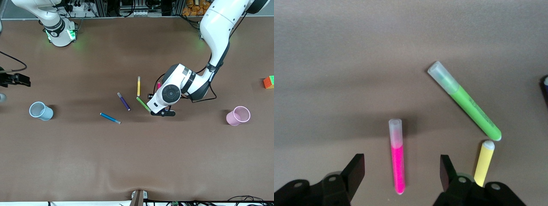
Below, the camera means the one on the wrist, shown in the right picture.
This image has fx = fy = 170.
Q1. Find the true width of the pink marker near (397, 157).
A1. Approximately 0.016 m.

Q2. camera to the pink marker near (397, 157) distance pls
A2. Approximately 0.226 m.

